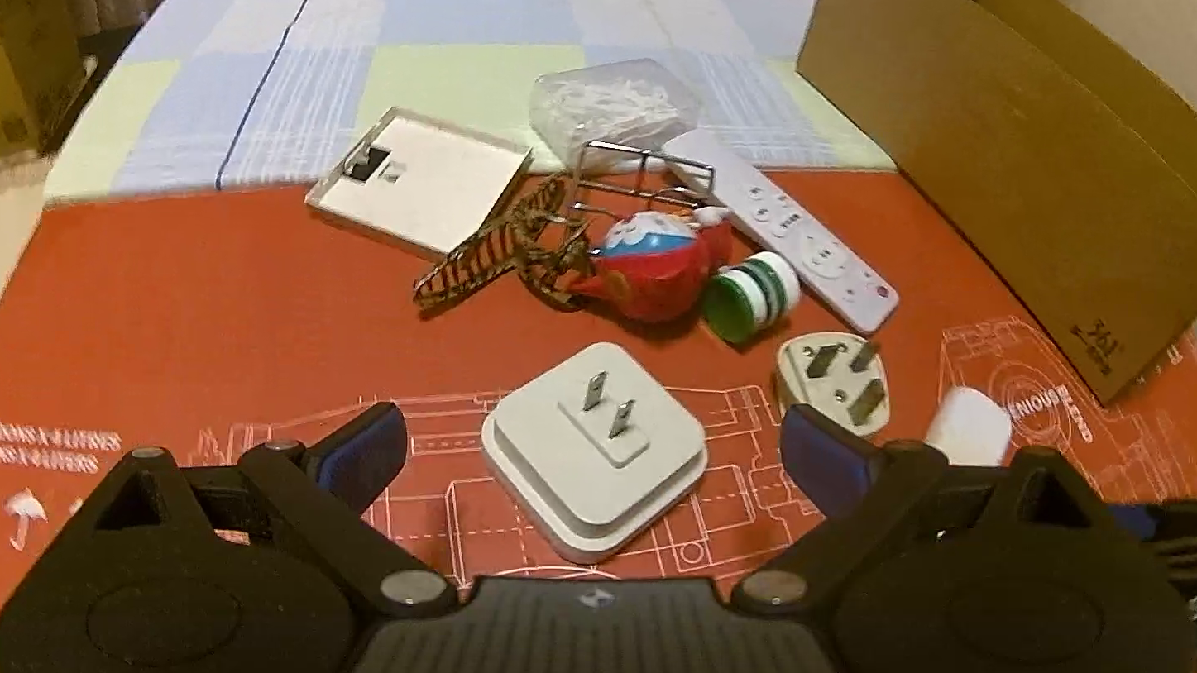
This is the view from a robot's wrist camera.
To grasp the square white plug adapter @ [595, 450], what opening width is needed? Give it in centimeters.
Answer:
approx. 6.3 cm
How much distance separates the camera from the square white plug adapter @ [595, 450]? Give it in centimeters.
Answer:
approx. 19.0 cm
What's the depth to the cardboard box @ [1068, 162]? Give it in centimeters.
Answer:
approx. 25.6 cm
